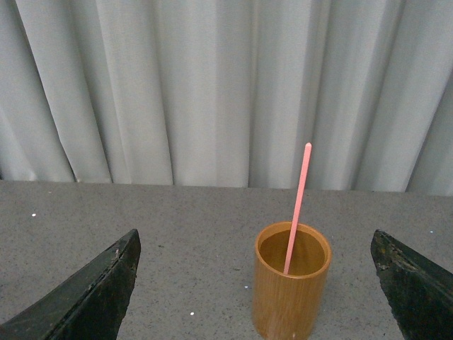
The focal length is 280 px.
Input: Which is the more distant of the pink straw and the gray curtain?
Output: the gray curtain
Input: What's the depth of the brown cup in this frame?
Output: 0.294 meters
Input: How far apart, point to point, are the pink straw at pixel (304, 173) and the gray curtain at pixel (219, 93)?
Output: 0.269 meters
